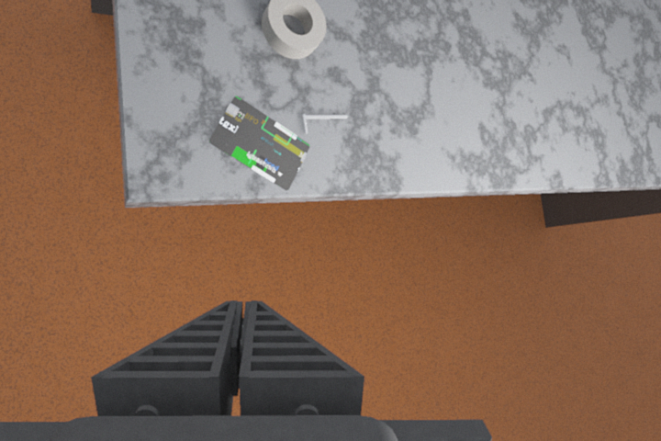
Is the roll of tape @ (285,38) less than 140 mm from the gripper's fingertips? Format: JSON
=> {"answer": false}
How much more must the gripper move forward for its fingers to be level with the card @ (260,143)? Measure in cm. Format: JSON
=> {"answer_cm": 28.2}
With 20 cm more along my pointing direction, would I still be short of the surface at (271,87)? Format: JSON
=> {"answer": true}
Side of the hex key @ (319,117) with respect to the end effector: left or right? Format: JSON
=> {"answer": "right"}
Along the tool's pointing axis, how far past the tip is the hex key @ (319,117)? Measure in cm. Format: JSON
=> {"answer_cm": 31.5}
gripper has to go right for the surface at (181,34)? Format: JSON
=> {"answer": false}
